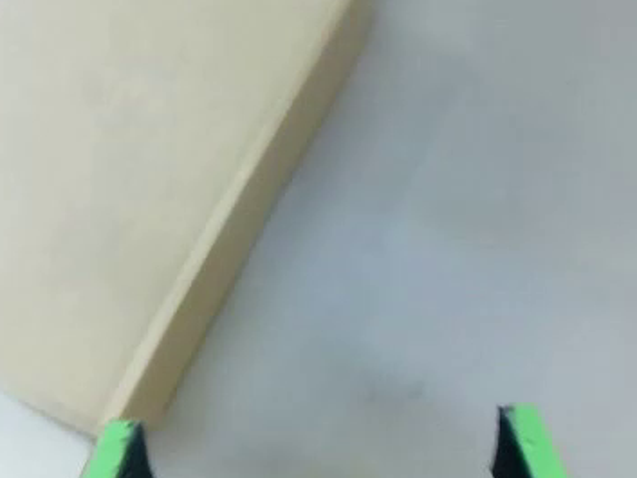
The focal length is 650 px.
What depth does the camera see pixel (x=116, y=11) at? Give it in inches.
9.4 in.
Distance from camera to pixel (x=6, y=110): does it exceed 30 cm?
No.
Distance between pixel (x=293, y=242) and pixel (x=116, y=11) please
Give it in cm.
16.6 cm.
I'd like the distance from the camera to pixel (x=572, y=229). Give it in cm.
36.1 cm.
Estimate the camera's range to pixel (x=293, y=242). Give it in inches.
14.1 in.
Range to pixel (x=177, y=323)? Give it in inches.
10.6 in.
